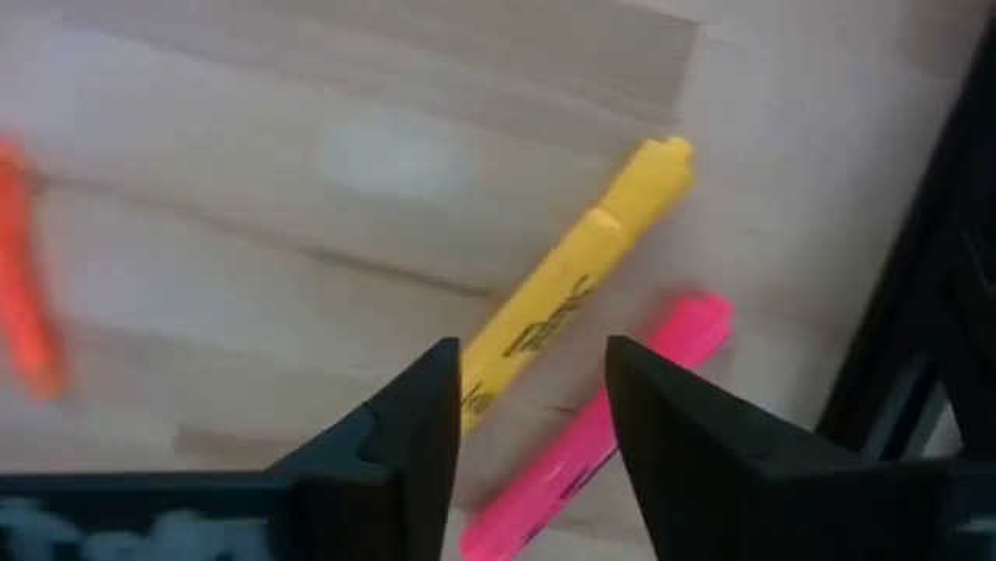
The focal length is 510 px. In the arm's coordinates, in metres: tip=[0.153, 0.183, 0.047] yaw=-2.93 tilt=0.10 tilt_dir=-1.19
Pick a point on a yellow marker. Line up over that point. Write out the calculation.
Yellow marker: at (568, 289)
Where the gripper would land: (534, 302)
Gap right in the picture ≈ 0.010 m
Gap up in the picture ≈ 0.004 m
Picture right, in the arm's axes = (cos(yaw), sin(yaw)) = (cos(-2.93), sin(-2.93)) = (-0.978, -0.210)
Picture up, in the arm's axes = (-sin(yaw), cos(yaw)) = (0.210, -0.978)
Move = gap right × picture right + gap up × picture up = 0.010 × (-0.978, -0.210) + 0.004 × (0.210, -0.978) = (-0.009, -0.006) m
New position = tip + move = (0.153, 0.183) + (-0.009, -0.006) = (0.144, 0.177) m
Distance to move = √((-0.009)² + (-0.006)²) = 0.011 m
Lined up before the move (within 0.02 m)? 0.011 < 0.02, so yes
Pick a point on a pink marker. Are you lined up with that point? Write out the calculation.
Pink marker: at (599, 421)
Where the gripper would land: (534, 302)
Gap right in the picture ≈ 0.022 m
Gap up in the picture ≈ -0.040 m
Picture right, in the arm's axes = (cos(yaw), sin(yaw)) = (cos(-2.93), sin(-2.93)) = (-0.978, -0.210)
Picture up, in the arm's axes = (-sin(yaw), cos(yaw)) = (0.210, -0.978)
Move = gap right × picture right + gap up × picture up = 0.022 × (-0.978, -0.210) + (-0.040) × (0.210, -0.978) = (-0.030, 0.035) m
New position = tip + move = (0.153, 0.183) + (-0.030, 0.035) = (0.123, 0.218) m
Distance to move = √((-0.030)² + 0.035²) = 0.046 m
Lined up (within 0.02 m)? 0.046 ≥ 0.02, so no
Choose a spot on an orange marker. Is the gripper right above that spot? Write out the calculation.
Orange marker: at (28, 318)
Where the gripper would land: (534, 302)
Gap right in the picture ≈ -0.165 m
Gap up in the picture ≈ -0.010 m
Picture right, in the arm's axes = (cos(yaw), sin(yaw)) = (cos(-2.93), sin(-2.93)) = (-0.978, -0.210)
Picture up, in the arm's axes = (-sin(yaw), cos(yaw)) = (0.210, -0.978)
Move = gap right × picture right + gap up × picture up = -0.165 × (-0.978, -0.210) + (-0.010) × (0.210, -0.978) = (0.159, 0.044) m
New position = tip + move = (0.153, 0.183) + (0.159, 0.044) = (0.312, 0.227) m
Distance to move = √(0.159² + 0.044²) = 0.165 m
Lined up (within 0.02 m)? 0.165 ≥ 0.02, so no
